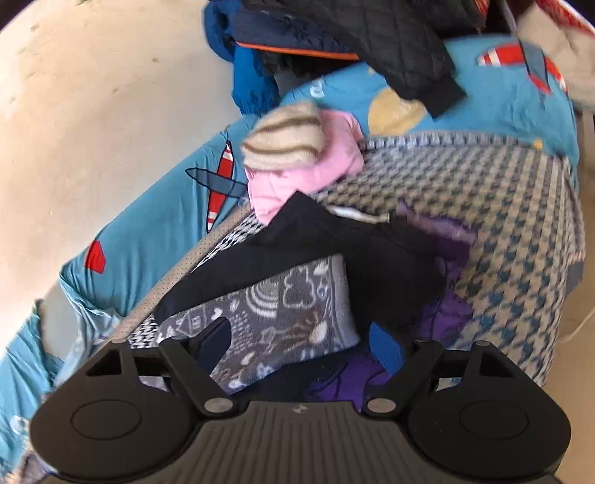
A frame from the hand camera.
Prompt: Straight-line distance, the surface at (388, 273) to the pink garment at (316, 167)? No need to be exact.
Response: 0.29 m.

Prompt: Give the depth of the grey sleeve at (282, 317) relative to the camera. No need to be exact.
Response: 0.21 m.

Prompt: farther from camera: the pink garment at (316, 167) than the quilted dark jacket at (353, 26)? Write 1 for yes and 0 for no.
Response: 1

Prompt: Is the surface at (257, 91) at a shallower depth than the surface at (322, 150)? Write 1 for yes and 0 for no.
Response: 0

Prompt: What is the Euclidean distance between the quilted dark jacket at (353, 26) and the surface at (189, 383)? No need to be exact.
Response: 0.42 m.

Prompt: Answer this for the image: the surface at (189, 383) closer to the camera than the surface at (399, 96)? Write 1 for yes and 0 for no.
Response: 1

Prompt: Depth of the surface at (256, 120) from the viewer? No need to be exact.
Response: 0.60 m.

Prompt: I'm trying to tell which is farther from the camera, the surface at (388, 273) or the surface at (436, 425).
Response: The surface at (388, 273).

